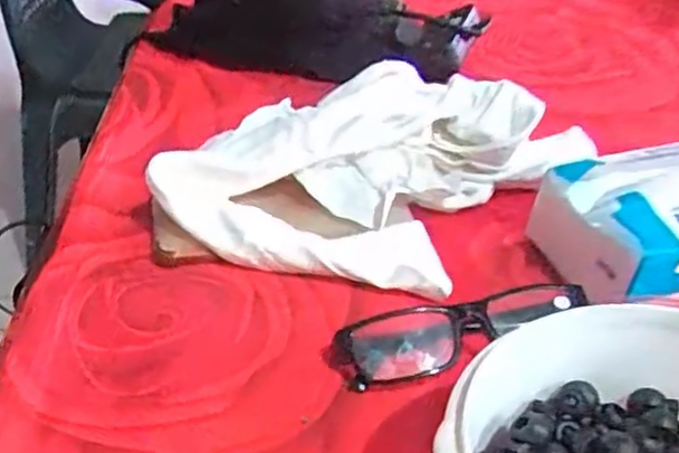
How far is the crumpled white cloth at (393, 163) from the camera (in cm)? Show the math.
Edges: (153, 235), (595, 148)
Real size ≈ 28.9 cm
Apparent size = √((595 - 153)² + (235 - 148)²) = 450 px
Focal length ≈ 760 px
Depth = focal length · real size / apparent size = 760 · 28.9 / 450 = 48.8 cm
